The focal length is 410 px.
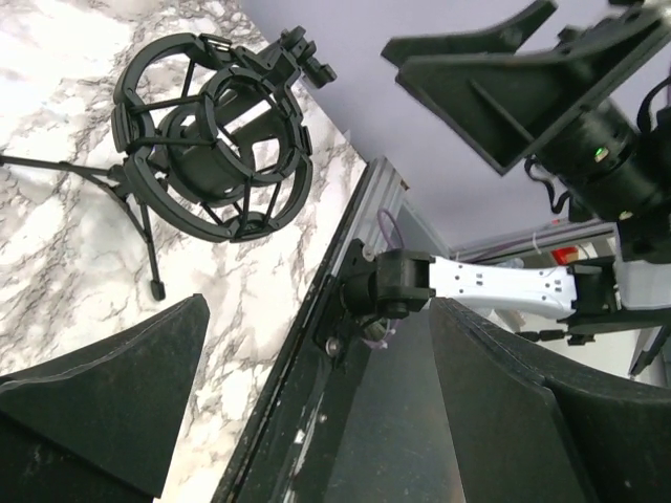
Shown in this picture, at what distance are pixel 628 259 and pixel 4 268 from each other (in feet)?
1.723

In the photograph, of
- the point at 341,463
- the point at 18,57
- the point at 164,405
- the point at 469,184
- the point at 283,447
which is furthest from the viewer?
the point at 469,184

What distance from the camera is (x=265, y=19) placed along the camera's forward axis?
0.653m

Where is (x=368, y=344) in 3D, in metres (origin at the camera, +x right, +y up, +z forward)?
(0.048, -0.139, 0.651)

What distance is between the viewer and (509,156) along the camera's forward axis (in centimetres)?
23.0

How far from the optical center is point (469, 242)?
89.1 cm

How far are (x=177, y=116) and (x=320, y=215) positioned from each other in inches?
18.10

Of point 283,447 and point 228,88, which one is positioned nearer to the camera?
point 228,88

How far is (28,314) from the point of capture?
34.6cm

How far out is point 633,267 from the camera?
1.372ft

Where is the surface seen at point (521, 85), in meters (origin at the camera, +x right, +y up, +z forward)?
(0.096, 0.090, 0.214)

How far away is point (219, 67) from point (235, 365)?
1.209 feet

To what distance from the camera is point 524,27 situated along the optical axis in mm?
286

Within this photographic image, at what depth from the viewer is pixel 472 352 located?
10.5cm

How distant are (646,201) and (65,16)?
561 millimetres

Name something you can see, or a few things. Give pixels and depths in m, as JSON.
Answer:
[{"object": "round cage", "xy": [215, 157], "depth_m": 0.165}]

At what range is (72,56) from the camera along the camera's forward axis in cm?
41.9
